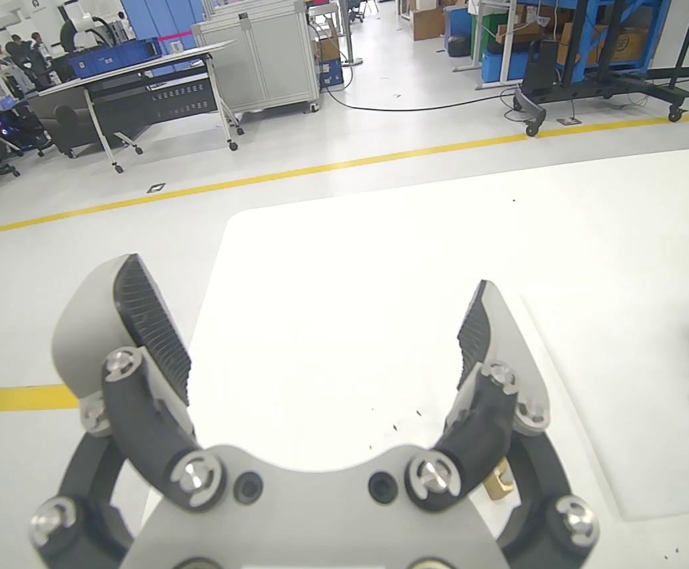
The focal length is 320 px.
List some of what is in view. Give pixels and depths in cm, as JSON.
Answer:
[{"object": "lock", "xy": [499, 487], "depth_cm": 22.5}]

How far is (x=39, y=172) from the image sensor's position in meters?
2.883

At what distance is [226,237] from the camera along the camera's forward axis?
46.1 cm

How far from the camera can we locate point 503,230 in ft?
1.347

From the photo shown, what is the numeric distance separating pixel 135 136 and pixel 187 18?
486.5 cm

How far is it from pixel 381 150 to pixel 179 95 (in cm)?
169.4

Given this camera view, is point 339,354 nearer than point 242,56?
Yes

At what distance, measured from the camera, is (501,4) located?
2448 millimetres

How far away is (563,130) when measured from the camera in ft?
6.600

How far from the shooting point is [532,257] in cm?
37.3

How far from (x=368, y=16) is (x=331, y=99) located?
4.621 metres

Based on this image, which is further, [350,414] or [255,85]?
[255,85]

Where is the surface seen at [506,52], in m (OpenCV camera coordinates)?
(1.289, -1.835, 2.437)

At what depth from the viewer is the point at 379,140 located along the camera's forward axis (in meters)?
2.280

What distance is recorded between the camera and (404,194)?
483mm

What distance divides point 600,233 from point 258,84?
10.184 feet

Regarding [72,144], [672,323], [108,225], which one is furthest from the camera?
[72,144]

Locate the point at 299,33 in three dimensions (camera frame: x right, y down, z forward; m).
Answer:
(-0.372, -2.092, 2.481)
